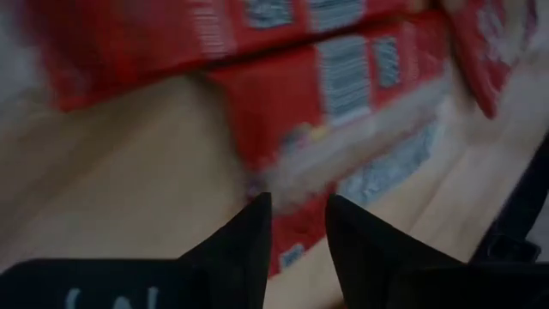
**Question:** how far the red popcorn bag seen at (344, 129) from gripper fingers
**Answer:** The gap is 41 millimeters.

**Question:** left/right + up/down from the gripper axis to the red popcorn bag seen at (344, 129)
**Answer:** Move 21 millimeters right and 24 millimeters up.

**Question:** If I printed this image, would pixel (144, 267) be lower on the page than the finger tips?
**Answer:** Yes.

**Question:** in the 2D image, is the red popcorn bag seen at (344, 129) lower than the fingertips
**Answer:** No.

